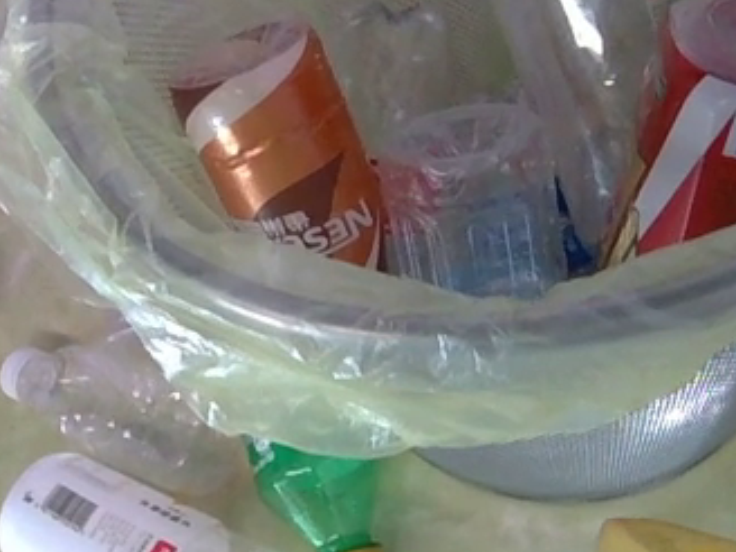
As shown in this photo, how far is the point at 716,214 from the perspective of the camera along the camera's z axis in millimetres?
249

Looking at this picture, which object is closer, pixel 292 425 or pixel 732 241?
pixel 732 241

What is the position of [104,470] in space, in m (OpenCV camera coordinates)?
(-0.136, 0.100, 0.440)

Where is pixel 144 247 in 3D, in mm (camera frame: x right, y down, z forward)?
(-52, -6, 197)

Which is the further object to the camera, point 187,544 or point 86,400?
point 86,400

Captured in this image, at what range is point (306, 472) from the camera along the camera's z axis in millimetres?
407

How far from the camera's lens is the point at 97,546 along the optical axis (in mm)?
401

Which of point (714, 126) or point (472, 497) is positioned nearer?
point (714, 126)

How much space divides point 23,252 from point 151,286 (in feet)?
1.376

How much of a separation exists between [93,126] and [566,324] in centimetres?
12.9

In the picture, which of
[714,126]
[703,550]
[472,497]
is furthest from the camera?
[472,497]

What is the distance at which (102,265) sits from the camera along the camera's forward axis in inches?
7.91

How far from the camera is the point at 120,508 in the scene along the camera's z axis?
0.413 meters

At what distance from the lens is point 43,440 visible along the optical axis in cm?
50.8

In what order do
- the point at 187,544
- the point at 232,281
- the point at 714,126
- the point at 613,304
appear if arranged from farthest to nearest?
the point at 187,544, the point at 714,126, the point at 232,281, the point at 613,304

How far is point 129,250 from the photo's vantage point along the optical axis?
198 mm

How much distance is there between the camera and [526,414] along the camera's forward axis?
0.632 feet

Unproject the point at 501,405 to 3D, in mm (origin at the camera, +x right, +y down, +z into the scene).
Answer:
(27, 26, 188)

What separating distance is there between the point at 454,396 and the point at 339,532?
24.1 centimetres

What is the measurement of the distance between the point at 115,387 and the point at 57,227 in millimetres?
307

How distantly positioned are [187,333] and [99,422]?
13.10 inches

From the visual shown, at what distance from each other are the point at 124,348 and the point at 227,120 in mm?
283

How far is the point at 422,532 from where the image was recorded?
0.438 m
